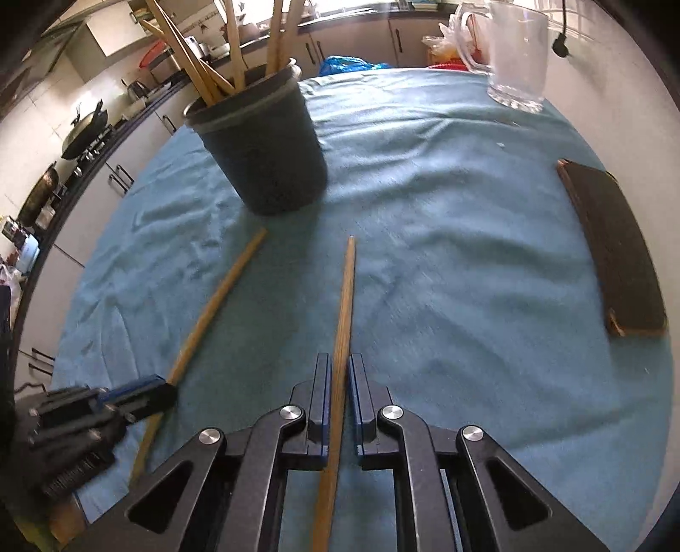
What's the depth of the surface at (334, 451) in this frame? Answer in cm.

11.2 centimeters

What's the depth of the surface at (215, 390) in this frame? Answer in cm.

14.2 centimeters

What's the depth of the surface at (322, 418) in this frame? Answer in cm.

7.8 centimeters

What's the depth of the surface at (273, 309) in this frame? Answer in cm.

15.6 centimeters

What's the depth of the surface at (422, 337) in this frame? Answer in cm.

12.8 centimeters

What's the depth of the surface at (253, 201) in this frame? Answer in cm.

18.1 centimeters

